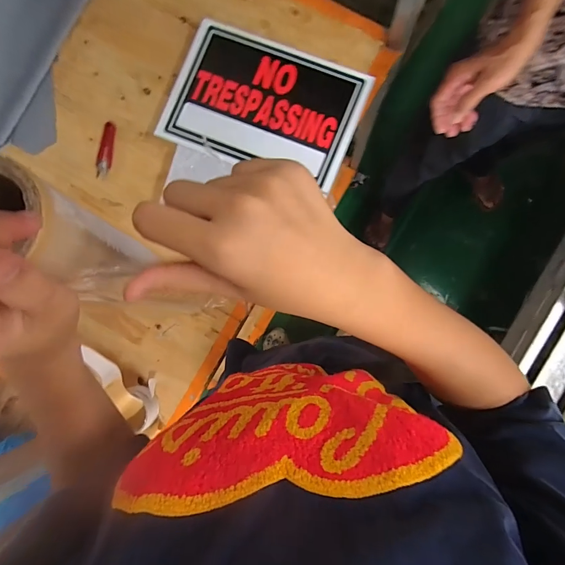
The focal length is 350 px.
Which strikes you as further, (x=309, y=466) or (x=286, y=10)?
(x=286, y=10)

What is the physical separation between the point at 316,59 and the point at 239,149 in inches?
9.05

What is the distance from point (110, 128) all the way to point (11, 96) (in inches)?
9.69

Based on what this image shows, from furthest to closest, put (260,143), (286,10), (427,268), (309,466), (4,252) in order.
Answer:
(427,268) > (286,10) > (260,143) > (309,466) > (4,252)

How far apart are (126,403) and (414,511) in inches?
23.69

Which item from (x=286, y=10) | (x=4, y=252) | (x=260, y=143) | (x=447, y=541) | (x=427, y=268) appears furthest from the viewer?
(x=427, y=268)

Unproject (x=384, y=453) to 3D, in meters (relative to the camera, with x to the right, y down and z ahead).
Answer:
(0.060, 0.101, 0.205)

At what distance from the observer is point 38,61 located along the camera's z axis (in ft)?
2.562

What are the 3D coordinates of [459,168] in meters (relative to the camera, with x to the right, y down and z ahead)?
(0.703, -0.452, 1.378)

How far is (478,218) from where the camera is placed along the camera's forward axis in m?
1.459

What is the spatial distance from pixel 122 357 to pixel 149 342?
2.36 inches

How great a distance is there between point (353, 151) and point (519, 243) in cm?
83.0

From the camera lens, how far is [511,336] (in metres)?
0.642

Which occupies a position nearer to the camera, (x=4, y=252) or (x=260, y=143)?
(x=4, y=252)

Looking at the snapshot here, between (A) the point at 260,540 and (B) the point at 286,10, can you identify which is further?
(B) the point at 286,10

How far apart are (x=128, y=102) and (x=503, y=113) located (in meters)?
0.806

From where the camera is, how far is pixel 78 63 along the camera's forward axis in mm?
748

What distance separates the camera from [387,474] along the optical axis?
0.639 ft

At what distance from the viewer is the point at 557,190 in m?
1.354

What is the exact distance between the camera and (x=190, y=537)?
174mm

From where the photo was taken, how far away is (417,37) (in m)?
1.415

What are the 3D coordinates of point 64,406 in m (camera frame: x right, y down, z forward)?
(-0.158, 0.089, 0.251)

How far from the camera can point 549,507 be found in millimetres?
212
